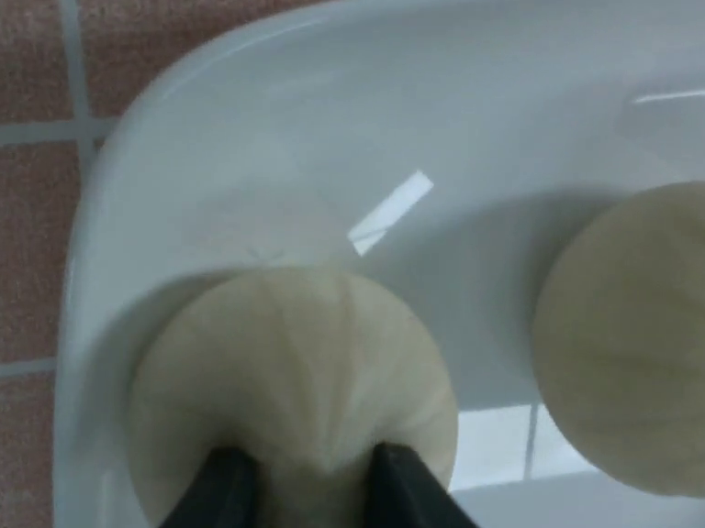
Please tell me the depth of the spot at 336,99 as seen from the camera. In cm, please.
about 12.9cm
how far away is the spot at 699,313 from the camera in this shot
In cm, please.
about 12.4cm
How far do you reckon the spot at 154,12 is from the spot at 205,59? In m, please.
about 0.025m
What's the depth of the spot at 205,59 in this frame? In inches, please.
about 4.2in
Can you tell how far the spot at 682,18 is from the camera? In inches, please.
about 5.4in
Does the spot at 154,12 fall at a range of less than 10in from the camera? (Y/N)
Y
